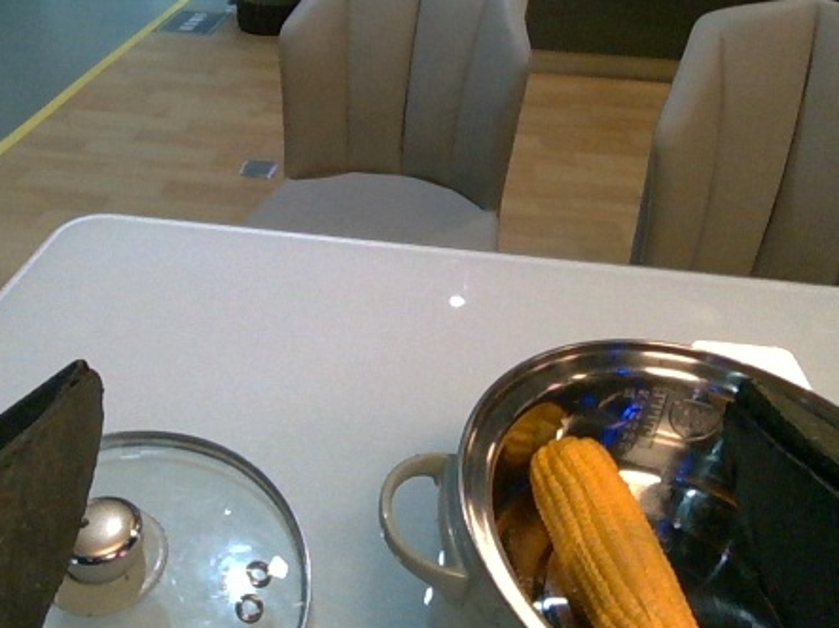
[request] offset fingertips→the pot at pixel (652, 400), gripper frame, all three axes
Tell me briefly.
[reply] 17.3 centimeters to the right, 23.1 centimeters down and 25.4 centimeters forward, relative to the hand.
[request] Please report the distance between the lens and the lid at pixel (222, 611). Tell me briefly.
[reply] The depth is 44.3 centimeters.
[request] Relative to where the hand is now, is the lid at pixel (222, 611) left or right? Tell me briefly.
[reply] I'd say left.
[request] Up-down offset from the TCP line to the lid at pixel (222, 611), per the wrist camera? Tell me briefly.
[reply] It's 34.3 centimeters down.
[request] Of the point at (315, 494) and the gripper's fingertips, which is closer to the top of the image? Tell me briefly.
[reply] The gripper's fingertips are closer to the top edge than the point at (315, 494).
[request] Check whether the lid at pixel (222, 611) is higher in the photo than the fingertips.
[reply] No.
